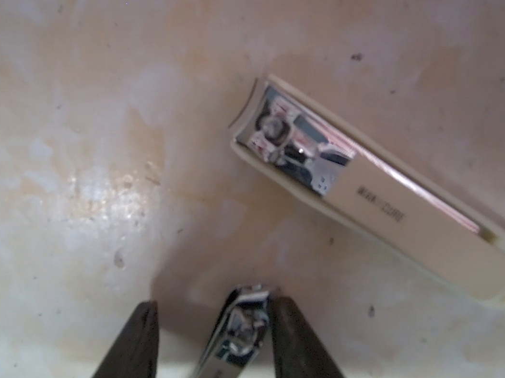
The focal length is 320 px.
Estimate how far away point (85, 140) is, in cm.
8.9
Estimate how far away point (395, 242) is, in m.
0.077
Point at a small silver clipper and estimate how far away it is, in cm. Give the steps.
Location: (234, 344)
Endpoints: (205, 347), (244, 367)
Span in pixels = √((244 − 205)² + (367 − 347)²) = 44 px
Real span ≈ 1.2 cm
Distance = focal length × real span / span in pixels = 320 × 1.2 / 44 = 8.7 cm
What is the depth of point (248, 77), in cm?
8.3
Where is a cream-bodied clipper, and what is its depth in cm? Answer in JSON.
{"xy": [390, 190], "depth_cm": 7.4}
